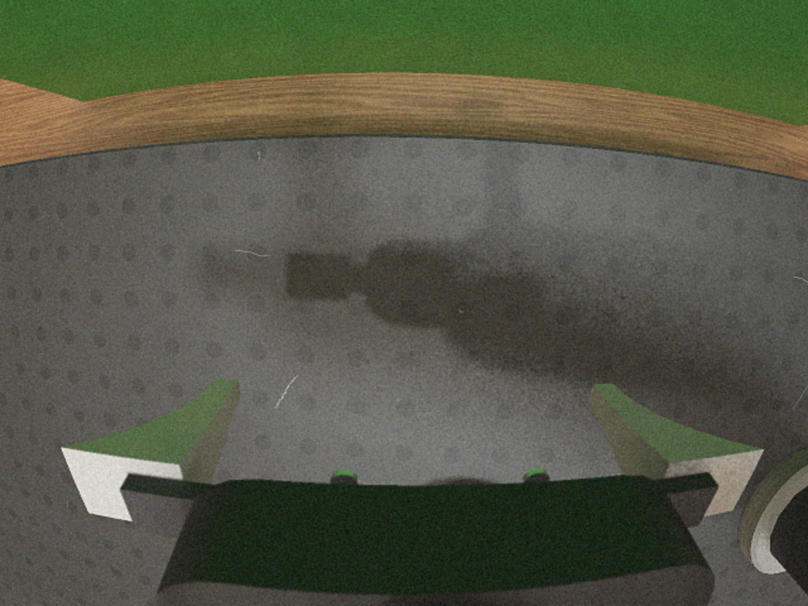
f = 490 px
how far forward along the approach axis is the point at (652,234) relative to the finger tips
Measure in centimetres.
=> About 10.3 cm along the axis.
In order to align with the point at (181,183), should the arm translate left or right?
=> From what I can see, left.
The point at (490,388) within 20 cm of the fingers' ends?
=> yes
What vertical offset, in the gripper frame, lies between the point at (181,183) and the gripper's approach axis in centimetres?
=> Estimate: 4.0 cm up.
